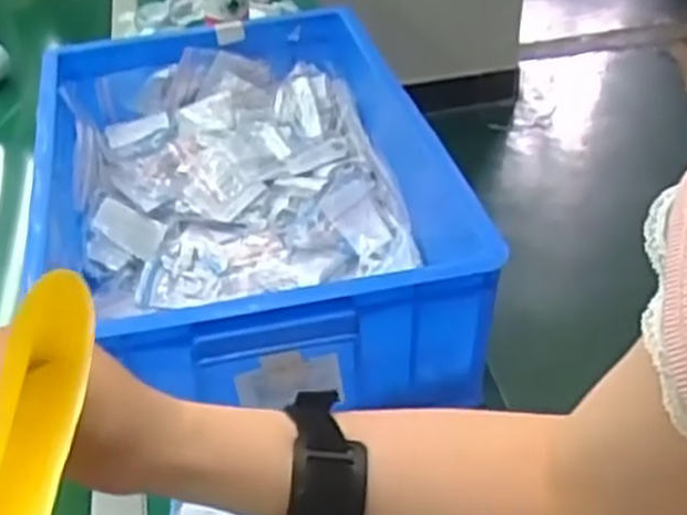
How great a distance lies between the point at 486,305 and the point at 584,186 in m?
1.766

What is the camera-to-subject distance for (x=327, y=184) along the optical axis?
0.823m

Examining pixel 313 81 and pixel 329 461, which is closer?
pixel 329 461

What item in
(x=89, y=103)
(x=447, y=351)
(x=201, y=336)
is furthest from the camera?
(x=89, y=103)

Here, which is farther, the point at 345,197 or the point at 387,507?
the point at 345,197

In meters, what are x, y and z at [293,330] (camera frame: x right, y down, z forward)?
(-0.035, 0.050, 0.577)

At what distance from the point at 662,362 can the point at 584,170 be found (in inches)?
84.74

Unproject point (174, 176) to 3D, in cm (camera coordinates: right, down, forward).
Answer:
(-17.4, -8.3, 84.2)

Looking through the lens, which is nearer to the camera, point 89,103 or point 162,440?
point 162,440

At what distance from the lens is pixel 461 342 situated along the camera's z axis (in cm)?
65.1

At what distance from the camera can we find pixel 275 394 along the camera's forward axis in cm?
63.8

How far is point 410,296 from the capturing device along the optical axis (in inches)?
23.35

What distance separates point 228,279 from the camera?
0.787m

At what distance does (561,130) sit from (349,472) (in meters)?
2.253

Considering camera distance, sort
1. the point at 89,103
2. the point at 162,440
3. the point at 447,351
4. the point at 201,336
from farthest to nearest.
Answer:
the point at 89,103, the point at 447,351, the point at 201,336, the point at 162,440

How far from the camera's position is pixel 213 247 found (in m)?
0.807

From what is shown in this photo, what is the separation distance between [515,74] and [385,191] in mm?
1964

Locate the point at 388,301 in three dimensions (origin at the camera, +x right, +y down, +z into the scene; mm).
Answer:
(31, 31, 593)

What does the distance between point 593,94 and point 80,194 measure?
91.52 inches

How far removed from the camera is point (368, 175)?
0.834 metres

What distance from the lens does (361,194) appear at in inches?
32.47

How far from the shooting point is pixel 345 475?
1.283 ft

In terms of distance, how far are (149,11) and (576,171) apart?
150.0 cm
